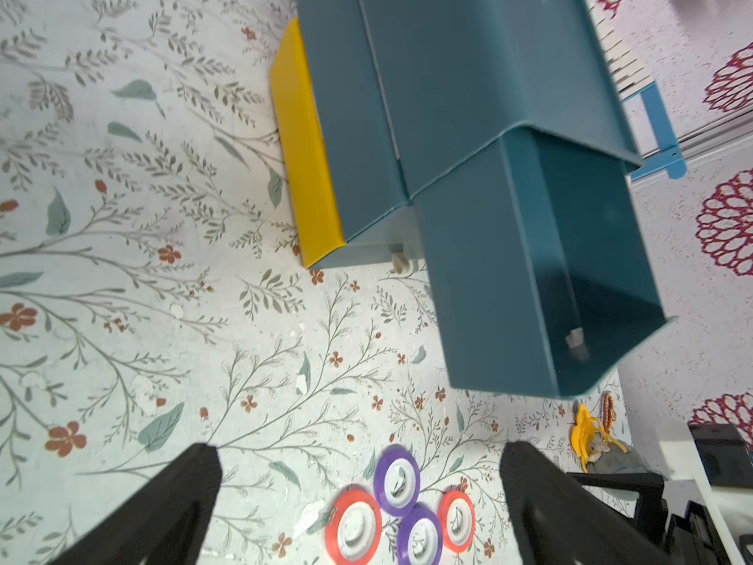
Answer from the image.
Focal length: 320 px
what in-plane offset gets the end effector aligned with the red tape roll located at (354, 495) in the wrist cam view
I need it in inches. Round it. Left 0 inches / down 8 inches
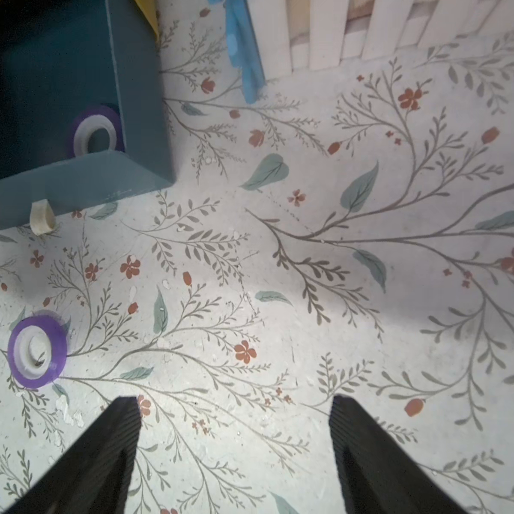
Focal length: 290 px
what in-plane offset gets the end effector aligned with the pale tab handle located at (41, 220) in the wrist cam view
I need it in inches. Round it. Left 5 inches / up 1 inch
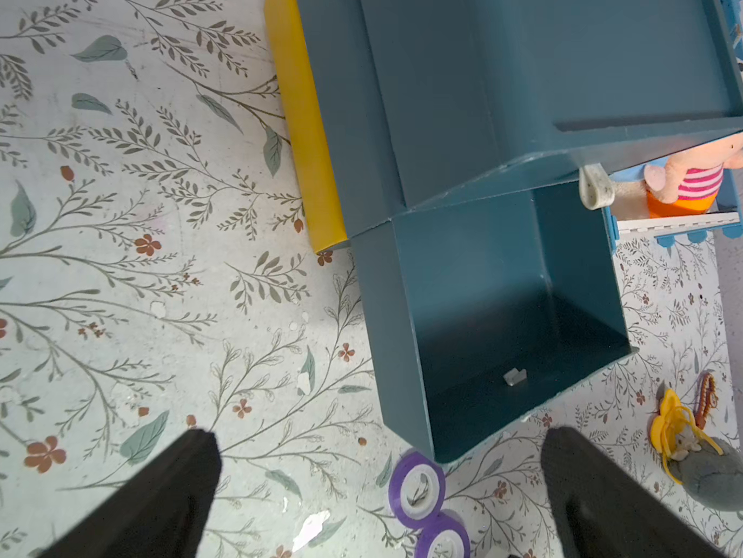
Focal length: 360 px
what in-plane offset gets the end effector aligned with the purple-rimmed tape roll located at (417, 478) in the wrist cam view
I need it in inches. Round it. Right 1 inch / down 9 inches
